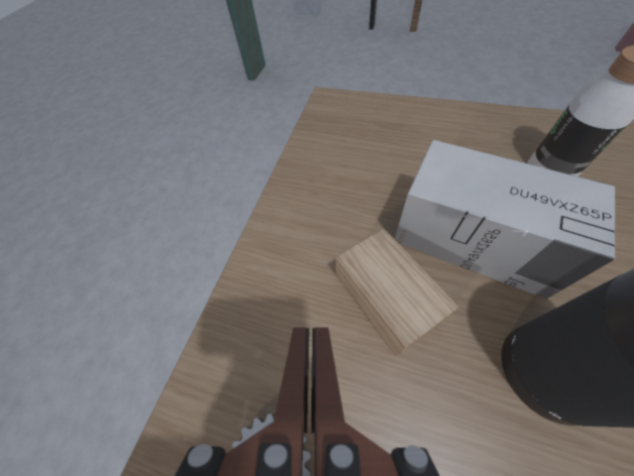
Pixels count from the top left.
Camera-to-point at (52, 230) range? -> I'd say 1494 mm.
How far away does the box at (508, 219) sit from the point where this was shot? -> Close to 195 mm.
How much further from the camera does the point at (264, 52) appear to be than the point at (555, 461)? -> 2161 mm more distance.
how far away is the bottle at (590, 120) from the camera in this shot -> I'd say 239 mm.
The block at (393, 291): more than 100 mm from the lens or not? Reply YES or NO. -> YES
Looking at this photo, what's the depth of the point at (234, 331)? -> It's roughly 238 mm from the lens.
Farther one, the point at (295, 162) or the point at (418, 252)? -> The point at (295, 162) is deeper.
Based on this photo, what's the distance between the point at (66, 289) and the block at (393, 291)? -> About 1629 mm, straight-line.
